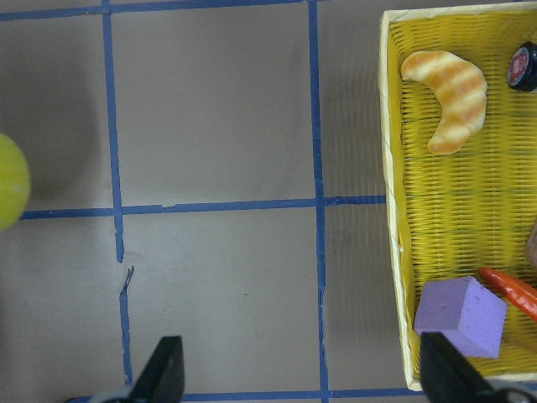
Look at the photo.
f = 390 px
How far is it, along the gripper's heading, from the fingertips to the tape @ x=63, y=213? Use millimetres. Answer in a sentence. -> The tape @ x=63, y=213 lies ahead of the gripper tips, along the gripper axis, by 315mm.
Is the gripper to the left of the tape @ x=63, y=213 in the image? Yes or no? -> no
